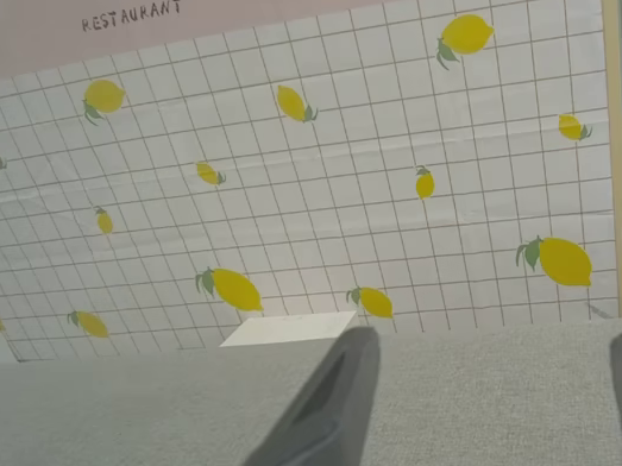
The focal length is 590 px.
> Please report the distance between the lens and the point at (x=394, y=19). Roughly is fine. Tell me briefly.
82 cm, roughly.
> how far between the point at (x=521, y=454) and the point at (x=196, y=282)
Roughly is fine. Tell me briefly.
~89 cm
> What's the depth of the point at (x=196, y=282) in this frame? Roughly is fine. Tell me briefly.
About 112 cm from the camera.
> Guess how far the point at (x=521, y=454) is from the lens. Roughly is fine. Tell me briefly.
The camera is 28 cm from the point at (x=521, y=454).
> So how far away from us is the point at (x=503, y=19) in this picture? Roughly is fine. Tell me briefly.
76 cm from the camera.
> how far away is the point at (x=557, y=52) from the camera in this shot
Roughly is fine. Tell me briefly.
About 74 cm from the camera.
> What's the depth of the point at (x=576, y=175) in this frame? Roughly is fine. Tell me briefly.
Estimated at 78 cm.
